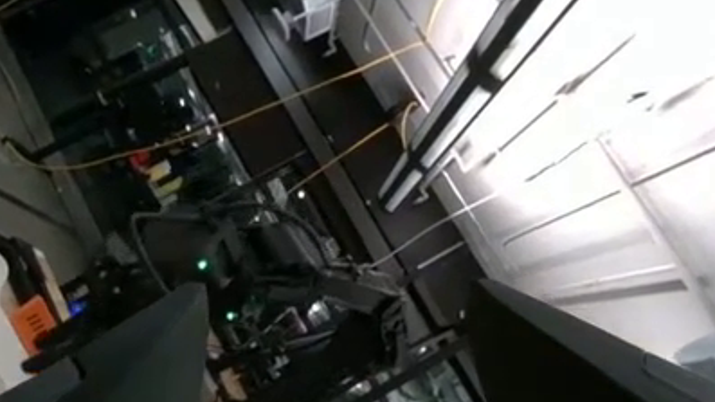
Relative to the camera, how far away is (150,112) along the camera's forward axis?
4.72 m

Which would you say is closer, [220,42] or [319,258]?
[319,258]

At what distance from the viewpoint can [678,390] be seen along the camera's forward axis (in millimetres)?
69

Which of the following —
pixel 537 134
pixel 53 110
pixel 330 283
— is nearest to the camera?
pixel 330 283

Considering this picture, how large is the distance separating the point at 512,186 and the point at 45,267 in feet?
12.28

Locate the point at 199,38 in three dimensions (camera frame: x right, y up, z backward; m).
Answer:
(-1.375, 1.401, -4.916)

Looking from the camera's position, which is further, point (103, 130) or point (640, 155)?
point (103, 130)

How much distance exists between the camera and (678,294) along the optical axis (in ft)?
10.93

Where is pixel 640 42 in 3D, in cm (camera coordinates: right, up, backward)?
(120.7, 68.5, -268.8)

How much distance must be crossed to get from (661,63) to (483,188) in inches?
81.88

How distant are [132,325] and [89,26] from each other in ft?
17.91

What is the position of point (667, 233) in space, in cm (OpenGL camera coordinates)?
(155.2, -16.5, -316.3)

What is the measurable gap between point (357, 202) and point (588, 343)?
4.88m

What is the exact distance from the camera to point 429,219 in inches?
199.29

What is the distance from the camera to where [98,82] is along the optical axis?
472.2 centimetres

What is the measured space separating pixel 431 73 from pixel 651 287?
2.05 meters

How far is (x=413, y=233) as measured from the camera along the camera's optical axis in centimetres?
500.1

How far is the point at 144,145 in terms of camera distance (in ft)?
15.25

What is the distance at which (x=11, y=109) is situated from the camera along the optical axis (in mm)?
4540

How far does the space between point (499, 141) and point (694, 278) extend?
1461 millimetres

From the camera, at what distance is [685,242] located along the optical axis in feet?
10.19

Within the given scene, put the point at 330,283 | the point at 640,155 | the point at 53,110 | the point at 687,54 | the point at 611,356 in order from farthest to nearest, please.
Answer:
the point at 53,110 → the point at 640,155 → the point at 687,54 → the point at 330,283 → the point at 611,356

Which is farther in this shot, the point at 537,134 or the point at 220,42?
the point at 220,42
